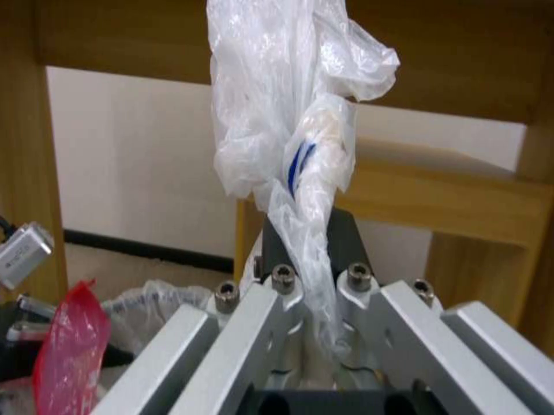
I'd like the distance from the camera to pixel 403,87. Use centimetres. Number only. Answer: 64.8
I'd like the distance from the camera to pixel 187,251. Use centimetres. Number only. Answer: 114.5
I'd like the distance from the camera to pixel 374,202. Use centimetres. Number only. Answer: 52.0
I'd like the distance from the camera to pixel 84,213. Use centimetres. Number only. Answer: 117.1
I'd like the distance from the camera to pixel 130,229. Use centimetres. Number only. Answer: 115.9
